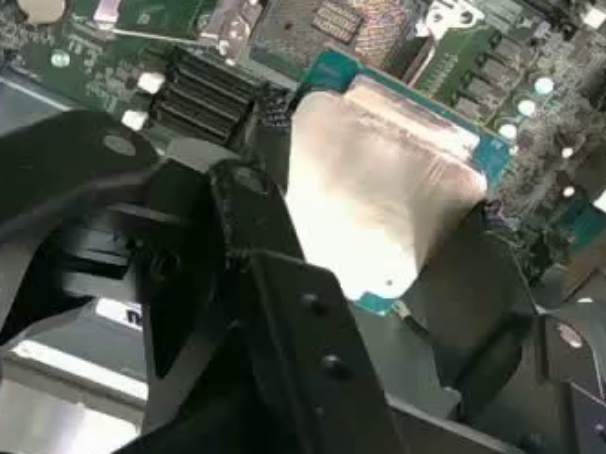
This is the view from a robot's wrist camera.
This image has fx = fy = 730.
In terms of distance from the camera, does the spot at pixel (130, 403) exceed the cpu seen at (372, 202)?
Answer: yes
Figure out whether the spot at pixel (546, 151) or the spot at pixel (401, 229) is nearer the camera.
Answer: Pretty sure it's the spot at pixel (401, 229).
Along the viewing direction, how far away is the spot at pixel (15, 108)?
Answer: I'd say 0.314 m.
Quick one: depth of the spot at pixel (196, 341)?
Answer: Looks like 0.099 m.
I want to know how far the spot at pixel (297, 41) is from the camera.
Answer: Close to 0.310 m.
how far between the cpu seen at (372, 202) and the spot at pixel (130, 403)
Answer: 0.123 m
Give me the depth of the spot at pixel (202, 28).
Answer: Depth: 0.312 m.
